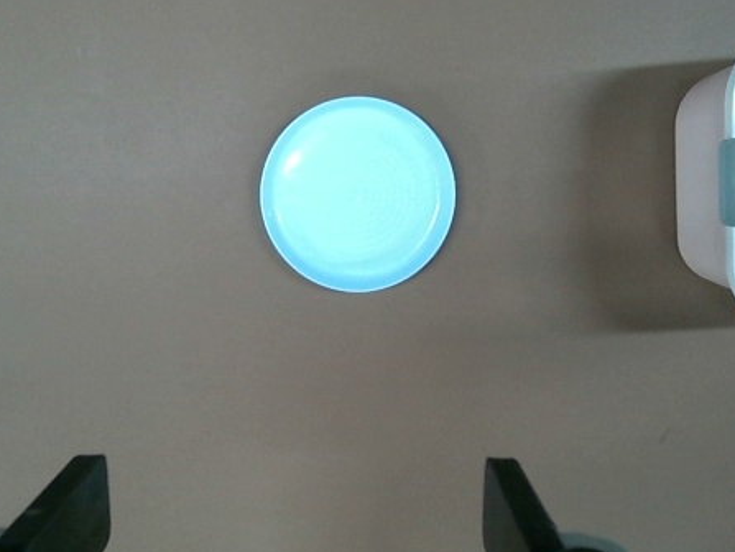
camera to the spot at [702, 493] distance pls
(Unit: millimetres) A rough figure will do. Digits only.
675
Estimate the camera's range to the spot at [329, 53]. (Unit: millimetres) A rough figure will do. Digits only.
605
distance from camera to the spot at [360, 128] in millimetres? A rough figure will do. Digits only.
607
